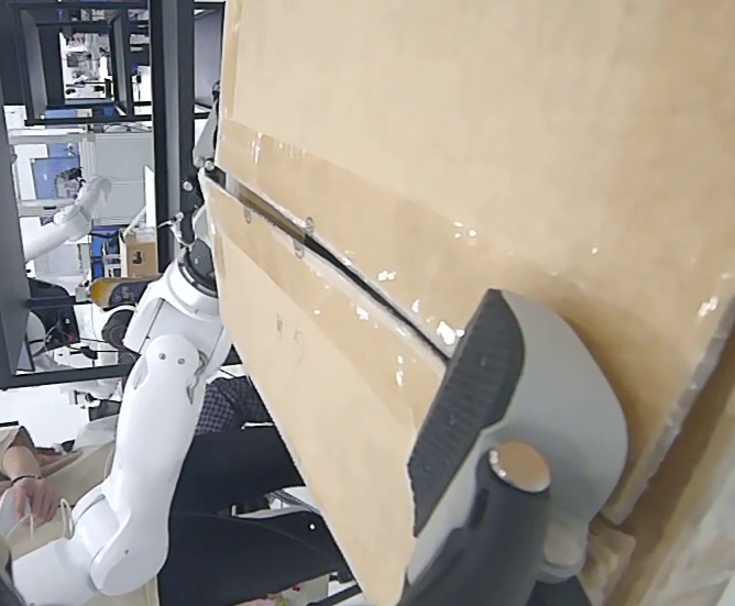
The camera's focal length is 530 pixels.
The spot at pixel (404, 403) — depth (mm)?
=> 160mm
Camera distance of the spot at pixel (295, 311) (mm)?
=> 237mm
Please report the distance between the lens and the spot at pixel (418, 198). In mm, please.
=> 142mm
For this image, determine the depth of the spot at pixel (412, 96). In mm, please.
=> 141mm
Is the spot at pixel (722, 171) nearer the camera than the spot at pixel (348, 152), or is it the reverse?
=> The spot at pixel (722, 171)
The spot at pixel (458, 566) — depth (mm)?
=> 71mm
